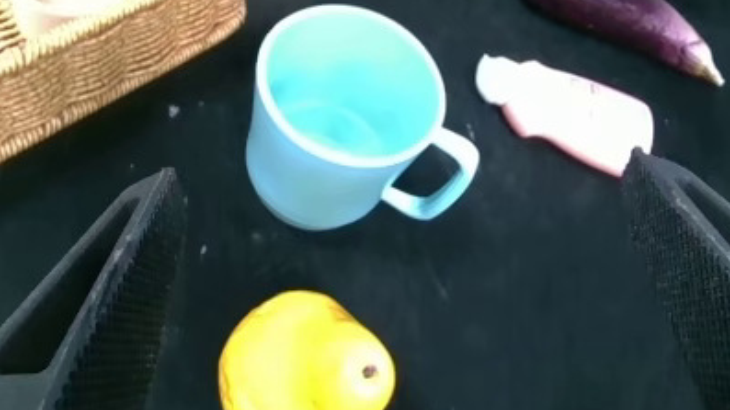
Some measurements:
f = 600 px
Q: Is the light blue mug thinner than 100 mm in width?
A: yep
Q: From the light blue mug at [352, 102], in which camera directions and by how much does the yellow pear-like fruit at [306, 366] lie? Left/right, up/down, forward/back please. Use mm.
A: left: 17 / down: 114 / back: 88
